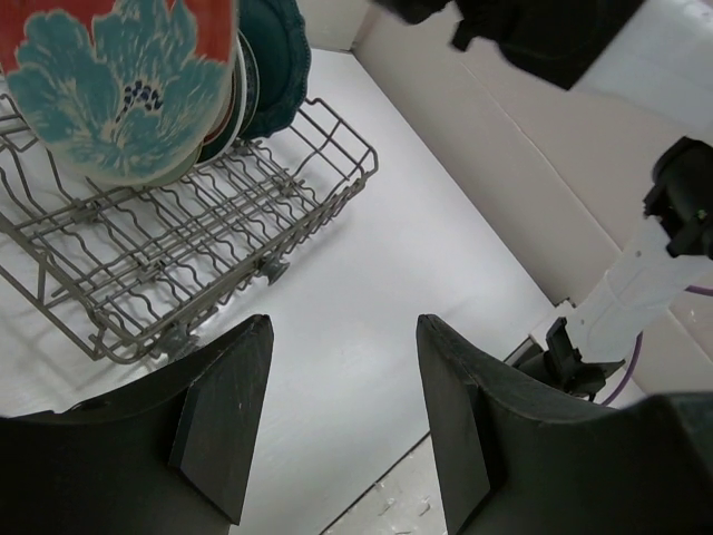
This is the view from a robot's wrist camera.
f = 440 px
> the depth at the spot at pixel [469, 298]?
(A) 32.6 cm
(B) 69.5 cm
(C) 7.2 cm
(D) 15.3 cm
B
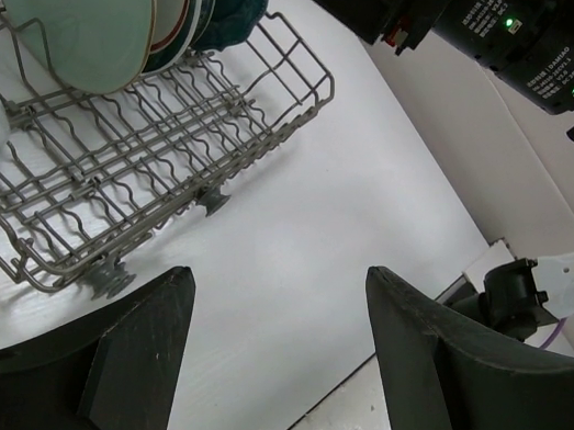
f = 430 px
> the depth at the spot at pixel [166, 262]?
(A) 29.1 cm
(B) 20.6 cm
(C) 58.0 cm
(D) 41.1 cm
D
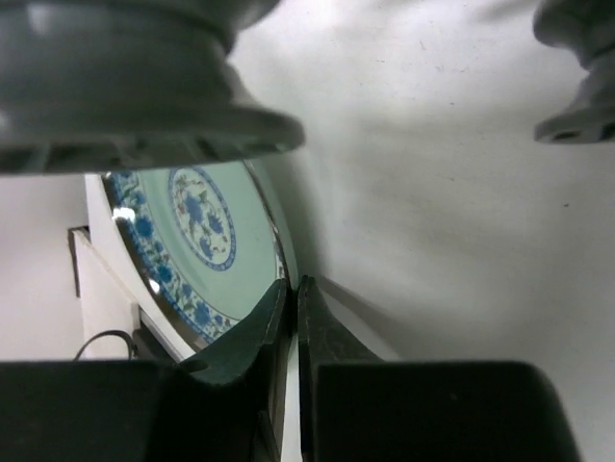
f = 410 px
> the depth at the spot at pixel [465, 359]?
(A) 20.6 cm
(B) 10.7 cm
B
